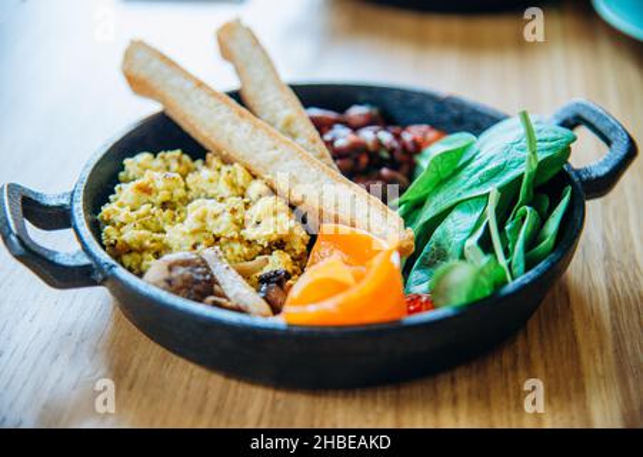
As far as I can tell, the spot at pixel (146, 237) is 41.2 cm from the camera.
The distance between the camera and the toasted bread stick at (260, 147) comes out to 44.6 cm.
The scrambled tofu is at a depth of 41.4 cm.
